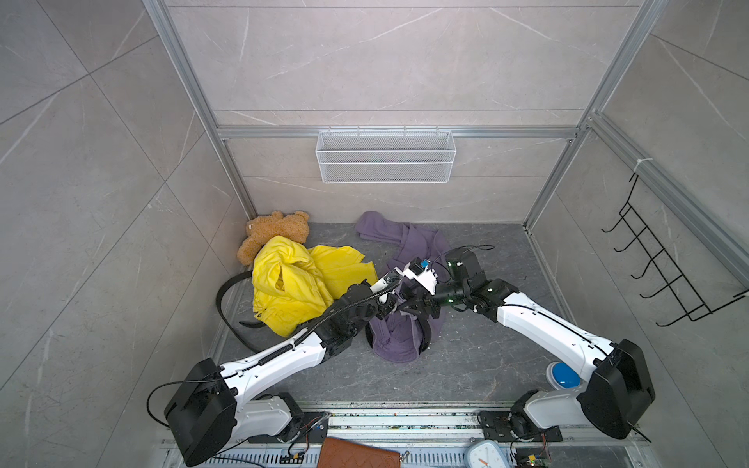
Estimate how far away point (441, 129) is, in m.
0.917
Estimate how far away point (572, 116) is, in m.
0.909
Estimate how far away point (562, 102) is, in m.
0.879
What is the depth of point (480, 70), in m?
0.805
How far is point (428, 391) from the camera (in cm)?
81.0
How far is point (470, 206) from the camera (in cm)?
120.6
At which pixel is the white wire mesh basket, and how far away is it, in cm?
(349, 162), 95.1 cm
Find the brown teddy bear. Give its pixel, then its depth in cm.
(296, 226), 108.8 cm
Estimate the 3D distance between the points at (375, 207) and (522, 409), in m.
0.847
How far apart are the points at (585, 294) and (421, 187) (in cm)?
68.4
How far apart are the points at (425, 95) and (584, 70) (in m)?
0.450
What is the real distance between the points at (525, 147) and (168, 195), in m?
1.116
